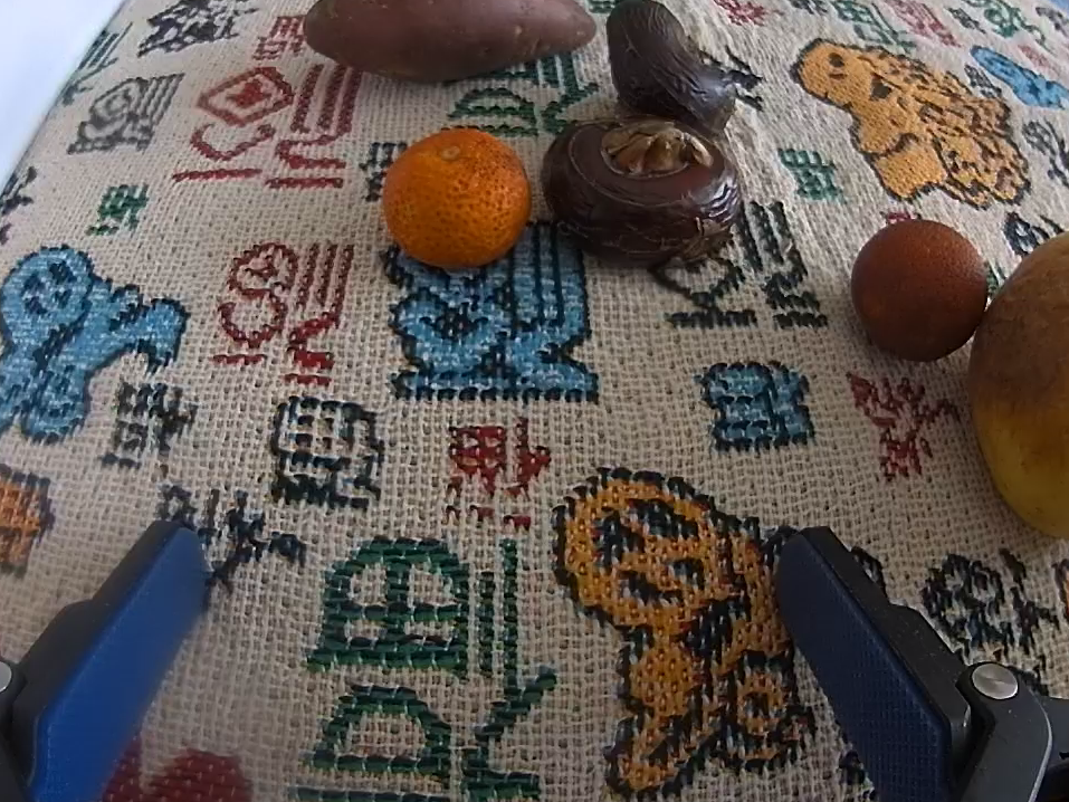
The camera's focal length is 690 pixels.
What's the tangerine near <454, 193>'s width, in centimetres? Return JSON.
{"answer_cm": 3.1}

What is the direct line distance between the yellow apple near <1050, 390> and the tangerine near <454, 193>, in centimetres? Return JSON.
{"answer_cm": 12.0}

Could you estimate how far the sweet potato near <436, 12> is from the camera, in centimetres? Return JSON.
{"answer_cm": 17.2}

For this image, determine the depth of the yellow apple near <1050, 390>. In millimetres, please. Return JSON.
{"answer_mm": 90}

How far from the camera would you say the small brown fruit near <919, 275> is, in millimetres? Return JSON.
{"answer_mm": 121}

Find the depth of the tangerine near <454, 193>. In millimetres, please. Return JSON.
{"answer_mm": 136}

